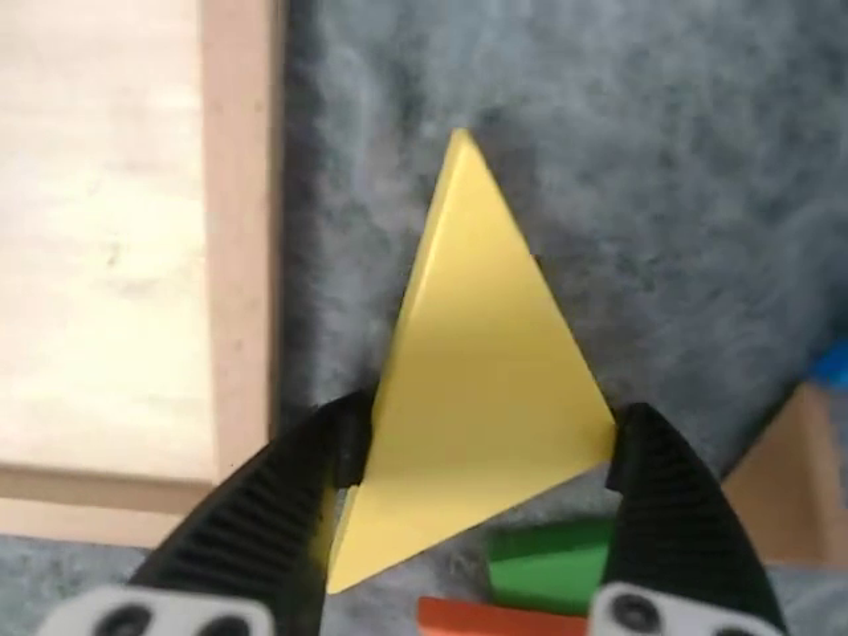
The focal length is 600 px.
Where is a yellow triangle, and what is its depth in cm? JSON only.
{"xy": [493, 414], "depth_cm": 11.0}
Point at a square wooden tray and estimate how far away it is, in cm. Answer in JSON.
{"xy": [139, 113], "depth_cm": 9.6}
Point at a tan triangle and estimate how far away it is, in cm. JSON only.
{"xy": [785, 489], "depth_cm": 11.6}
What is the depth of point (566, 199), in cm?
10.1
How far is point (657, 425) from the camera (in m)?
0.11
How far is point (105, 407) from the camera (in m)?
0.12
